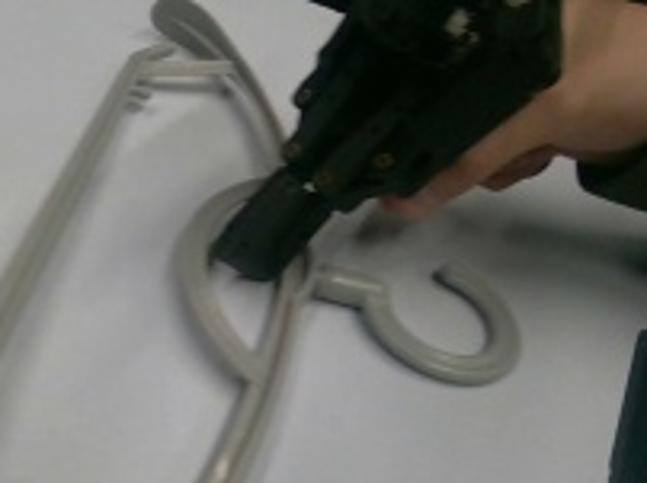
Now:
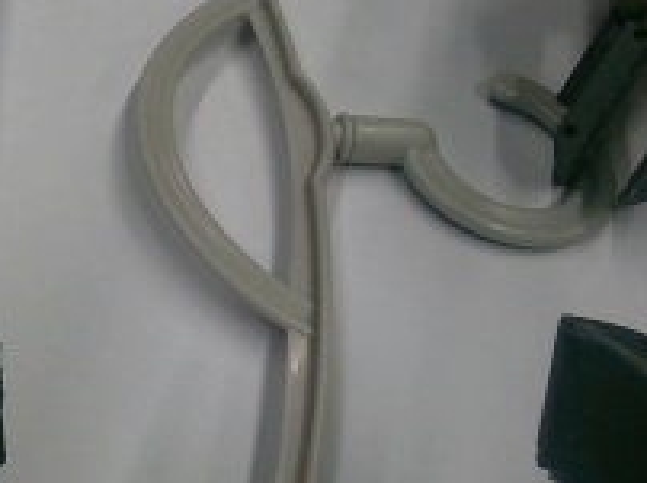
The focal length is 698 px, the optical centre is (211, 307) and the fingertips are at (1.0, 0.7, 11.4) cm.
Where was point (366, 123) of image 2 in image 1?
[340, 273]
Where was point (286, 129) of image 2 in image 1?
[284, 269]
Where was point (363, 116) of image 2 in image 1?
[339, 268]
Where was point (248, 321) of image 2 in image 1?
[226, 382]
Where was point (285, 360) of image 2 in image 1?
[241, 403]
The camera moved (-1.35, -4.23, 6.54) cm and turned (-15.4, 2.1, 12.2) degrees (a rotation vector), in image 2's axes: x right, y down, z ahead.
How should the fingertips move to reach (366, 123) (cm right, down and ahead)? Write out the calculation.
Same point in image 1: (340, 273)
Lens distortion: small
With the camera's turn undone = (340, 273) rotated by (15.4, -2.1, -12.2) degrees = (289, 54)
Parallax in x = 289 - 366 = -77 px
Pixels from centre = 289 - 211 = 78 px
Depth = (focal length * move right - pixels from centre * move ahead) / parallax = (698 * (-1.35) - 78 * 6.54) / (-77) = (-942.3 - 510.12) / (-77) = -1452.42 / (-77) = 18.9 cm
Right of the camera = (x - centre x) * depth / focal length = (366 - 211) * 18.9 / 698 = 4.2 cm
Down from the camera = (y - centre y) * depth / focal length = (123 - 307) * 18.9 / 698 = -5.0 cm
Offset = (right, down, depth) - fingertips = (4.2, -5.0, 18.9) - (1.0, 0.7, 11.4) = (3.2, -5.7, 7.5) cm
Between the fingers? no
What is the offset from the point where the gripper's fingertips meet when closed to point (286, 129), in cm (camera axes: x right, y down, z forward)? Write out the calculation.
Same point in image 1: (284, 269)
Lens distortion: small
With the camera's turn undone = (284, 269) rotated by (15.4, -2.1, -12.2) degrees = (231, 62)
Parallax in y = 62 - 129 = -67 px
Pixels from centre = 62 - 307 = -245 px
Depth = (focal length * move down - pixels from centre * move ahead) / parallax = (698 * (-4.23) - (-245) * 6.54) / (-67) = (-2952.54 - (-1602.3)) / (-67) = -1350.24 / (-67) = 20.2 cm
Right of the camera = (x - centre x) * depth / focal length = (286 - 211) * 20.2 / 698 = 2.2 cm
Down from the camera = (y - centre y) * depth / focal length = (129 - 307) * 20.2 / 698 = -5.2 cm
Offset = (right, down, depth) - fingertips = (2.2, -5.2, 20.2) - (1.0, 0.7, 11.4) = (1.2, -5.9, 8.8) cm
Between the fingers? no
